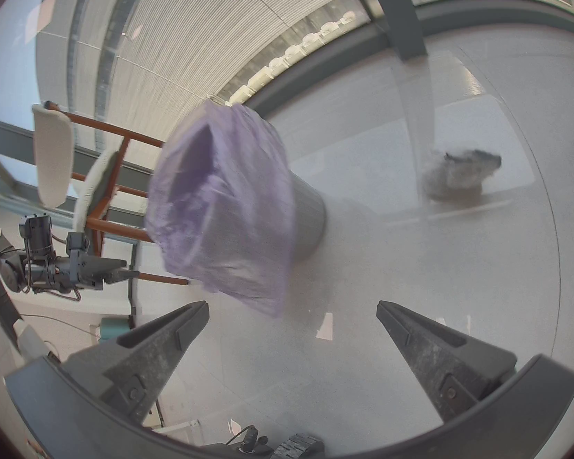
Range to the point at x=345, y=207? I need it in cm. 32.4 centimetres
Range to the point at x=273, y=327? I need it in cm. 38.8 centimetres
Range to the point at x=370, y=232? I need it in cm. 28.7 centimetres
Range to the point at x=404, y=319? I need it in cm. 6.8 centimetres
